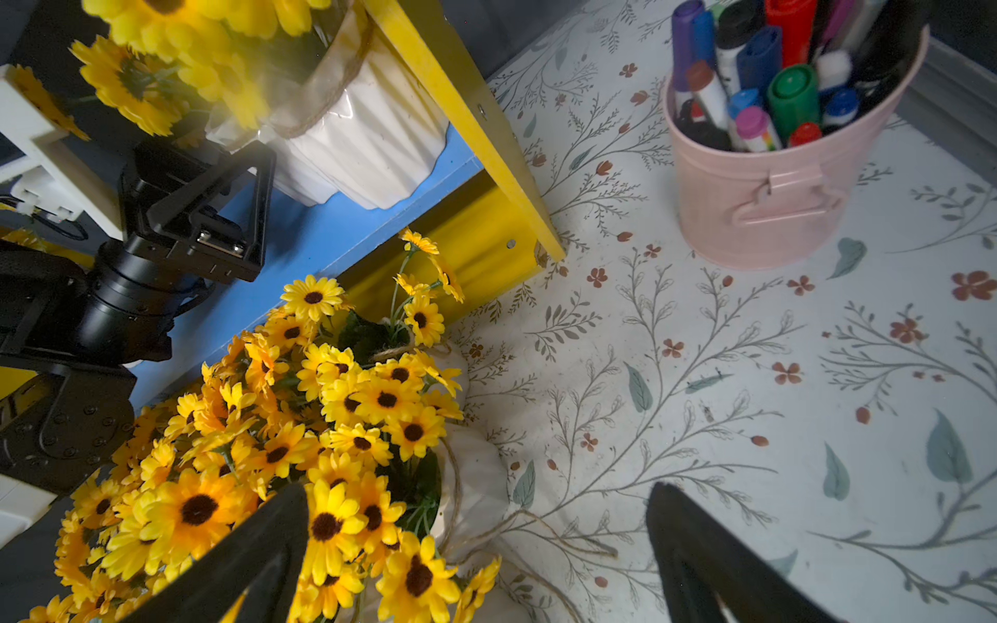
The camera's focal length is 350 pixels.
Q: How would you describe where the blue board located at [320, 239] is, relative to the fingers, on all three gripper axes?
A: right: 13.3 centimetres; up: 0.8 centimetres; forward: 20.8 centimetres B: left: 13.3 centimetres; up: 0.8 centimetres; forward: 20.8 centimetres
A: B
